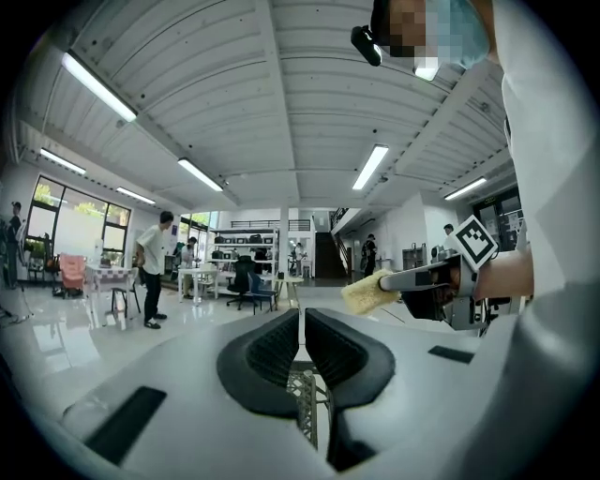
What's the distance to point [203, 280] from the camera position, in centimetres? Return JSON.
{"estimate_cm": 311.0}
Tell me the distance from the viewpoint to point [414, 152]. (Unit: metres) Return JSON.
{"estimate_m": 1.747}
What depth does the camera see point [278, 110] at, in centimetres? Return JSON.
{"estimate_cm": 126.9}
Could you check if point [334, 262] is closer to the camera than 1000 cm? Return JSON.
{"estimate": true}
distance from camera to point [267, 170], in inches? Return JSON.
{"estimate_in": 108.5}
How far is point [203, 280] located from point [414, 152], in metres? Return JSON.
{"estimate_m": 5.184}
